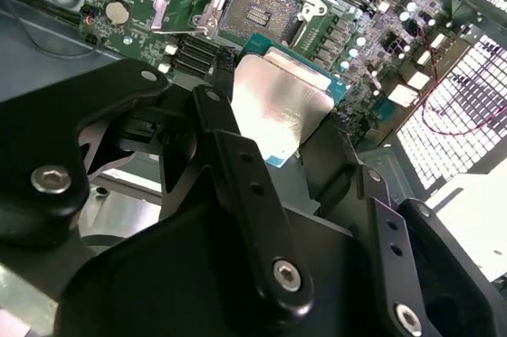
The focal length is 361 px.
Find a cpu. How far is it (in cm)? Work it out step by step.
Pixel: (277, 112)
Endpoints: (237, 65), (314, 130)
Apparent span = √((314 − 237)² + (130 − 65)²) = 101 px
Real span ≈ 4.2 cm
Depth = focal length × real span ÷ apparent span = 361 × 4.2 ÷ 101 = 15.0 cm
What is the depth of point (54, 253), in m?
0.063
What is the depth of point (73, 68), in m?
0.299
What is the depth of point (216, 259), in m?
0.068
